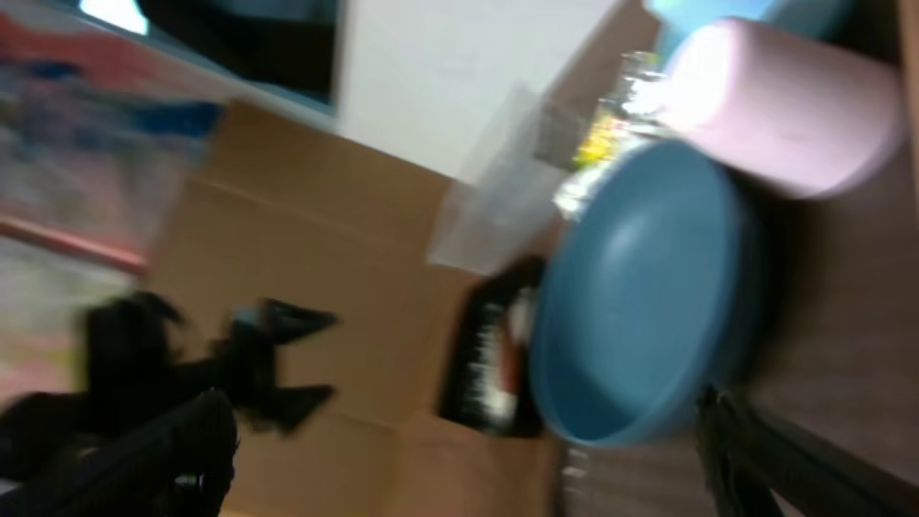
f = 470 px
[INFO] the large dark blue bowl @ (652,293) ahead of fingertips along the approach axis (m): 0.220
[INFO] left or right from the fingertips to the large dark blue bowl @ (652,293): right
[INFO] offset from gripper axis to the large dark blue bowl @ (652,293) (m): right: 0.139, down: 0.090
